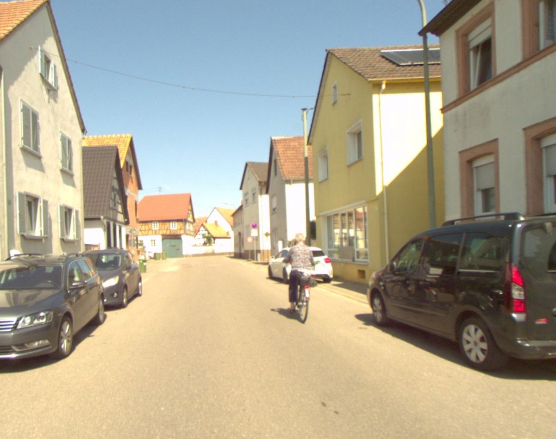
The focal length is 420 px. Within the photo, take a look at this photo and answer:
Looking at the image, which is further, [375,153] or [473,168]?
[375,153]

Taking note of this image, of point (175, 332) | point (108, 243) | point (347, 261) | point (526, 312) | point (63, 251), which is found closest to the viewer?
point (526, 312)

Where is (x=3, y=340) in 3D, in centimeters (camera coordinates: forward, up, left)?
(447, -146, 335)

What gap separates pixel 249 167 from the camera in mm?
45753

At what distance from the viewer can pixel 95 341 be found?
7.12 meters

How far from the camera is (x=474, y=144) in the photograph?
10311mm

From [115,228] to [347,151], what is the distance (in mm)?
14282

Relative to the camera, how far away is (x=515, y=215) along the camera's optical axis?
9.11 m

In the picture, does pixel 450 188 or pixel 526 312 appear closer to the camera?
pixel 526 312

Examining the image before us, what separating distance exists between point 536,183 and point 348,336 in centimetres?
429

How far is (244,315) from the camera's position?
387 inches

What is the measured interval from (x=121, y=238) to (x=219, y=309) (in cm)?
1730

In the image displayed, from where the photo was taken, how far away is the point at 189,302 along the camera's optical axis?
40.1 feet

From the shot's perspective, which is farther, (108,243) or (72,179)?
(108,243)

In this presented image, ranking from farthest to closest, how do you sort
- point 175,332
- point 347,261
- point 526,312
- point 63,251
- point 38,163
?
point 347,261 → point 63,251 → point 38,163 → point 175,332 → point 526,312

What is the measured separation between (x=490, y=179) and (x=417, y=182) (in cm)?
467

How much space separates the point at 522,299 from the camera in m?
5.04

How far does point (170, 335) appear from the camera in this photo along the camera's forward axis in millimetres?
7561

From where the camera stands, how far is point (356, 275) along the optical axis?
1660 cm

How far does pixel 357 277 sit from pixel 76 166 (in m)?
11.8

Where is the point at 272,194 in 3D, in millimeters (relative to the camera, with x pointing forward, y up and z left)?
(34794, 1917, 843)

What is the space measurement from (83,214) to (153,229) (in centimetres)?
5370

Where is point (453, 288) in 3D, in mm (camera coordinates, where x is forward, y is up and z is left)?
(5810, -878, -2082)
